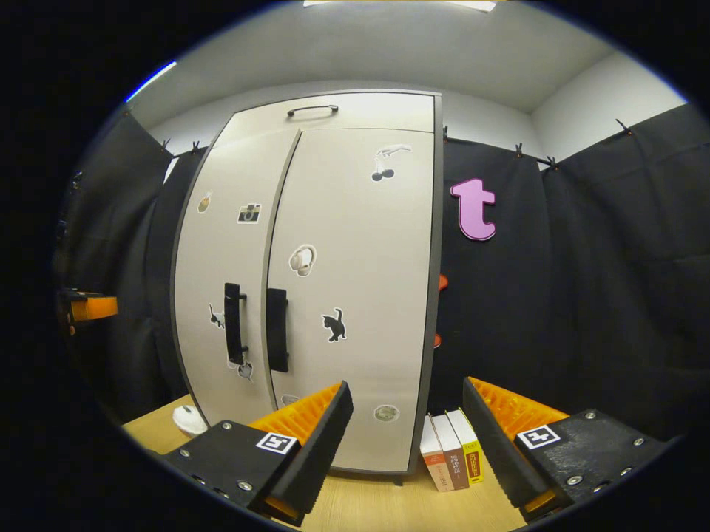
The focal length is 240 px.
### Can you tell how far the spot at pixel (507, 266) is from the camera, in cm?
94.7 centimetres from the camera.

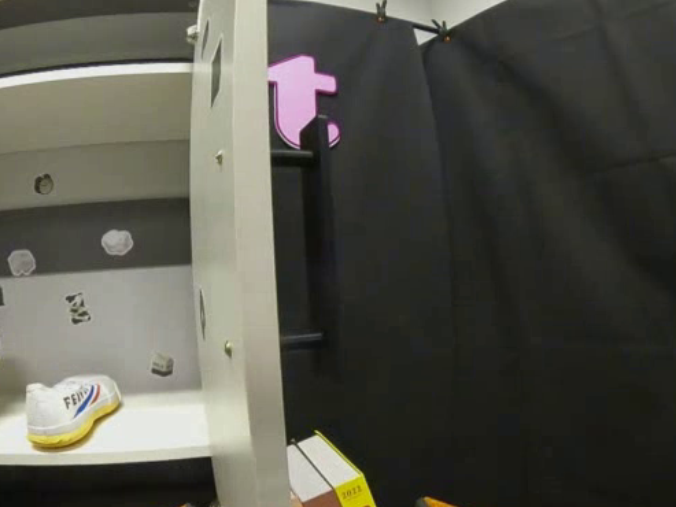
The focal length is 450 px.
### Can you tell how far the spot at pixel (78, 103) is from the camera, in cm?
48.0 centimetres from the camera.

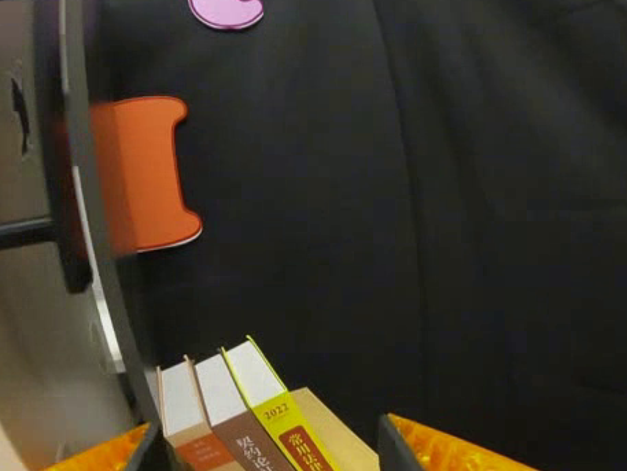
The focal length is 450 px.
### Can you tell how far the spot at pixel (284, 257) is from the camera, in cm?
89.6 centimetres from the camera.

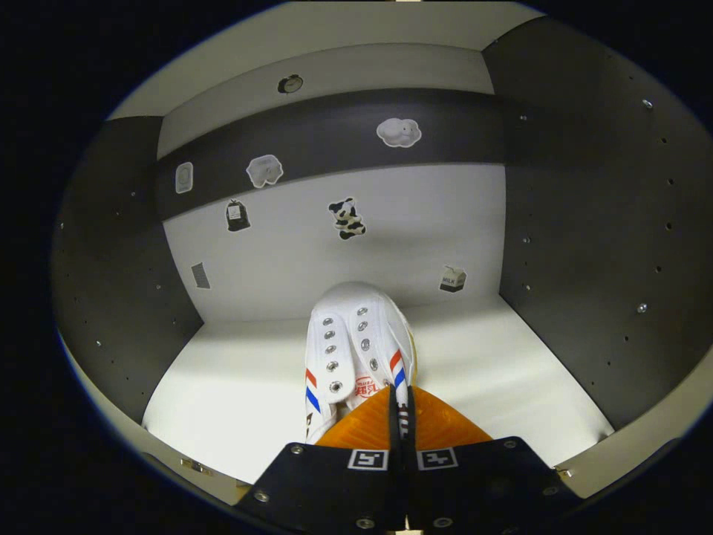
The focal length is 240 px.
### Can you tell how far the spot at pixel (298, 174) is from the camera, in cm?
26.0 centimetres from the camera.

